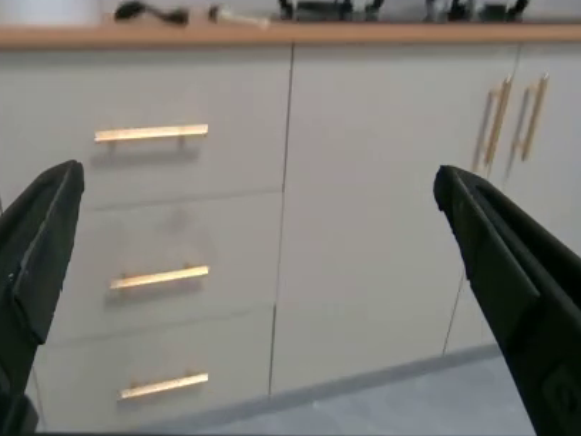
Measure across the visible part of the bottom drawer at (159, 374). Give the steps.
True size ≈ 36.4 cm
Endpoints: (42, 395), (269, 356)
Apparent size = √((269 − 42)² + (395 − 356)²) = 230 px
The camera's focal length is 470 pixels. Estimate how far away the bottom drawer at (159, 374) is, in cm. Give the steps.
Depth = focal length × true size ÷ apparent size = 470 × 36.4 ÷ 230 = 74.4 cm
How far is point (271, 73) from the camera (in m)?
0.582
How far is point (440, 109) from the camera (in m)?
0.681
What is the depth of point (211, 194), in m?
0.627
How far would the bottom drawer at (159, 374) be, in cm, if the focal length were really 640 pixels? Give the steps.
Depth = focal length × true size ÷ apparent size = 640 × 36.4 ÷ 230 = 101.3 cm
